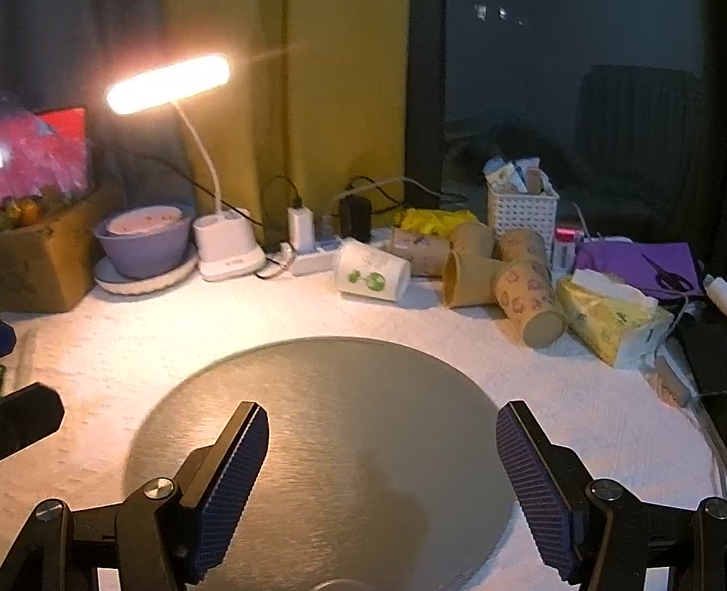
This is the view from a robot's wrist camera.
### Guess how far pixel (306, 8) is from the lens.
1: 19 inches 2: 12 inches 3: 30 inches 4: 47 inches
1

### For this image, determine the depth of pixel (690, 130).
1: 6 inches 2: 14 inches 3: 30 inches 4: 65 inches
3

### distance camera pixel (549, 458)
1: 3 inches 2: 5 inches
1

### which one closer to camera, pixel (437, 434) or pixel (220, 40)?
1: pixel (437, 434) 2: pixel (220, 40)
1

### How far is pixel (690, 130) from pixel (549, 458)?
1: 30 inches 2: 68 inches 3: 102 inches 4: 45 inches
4

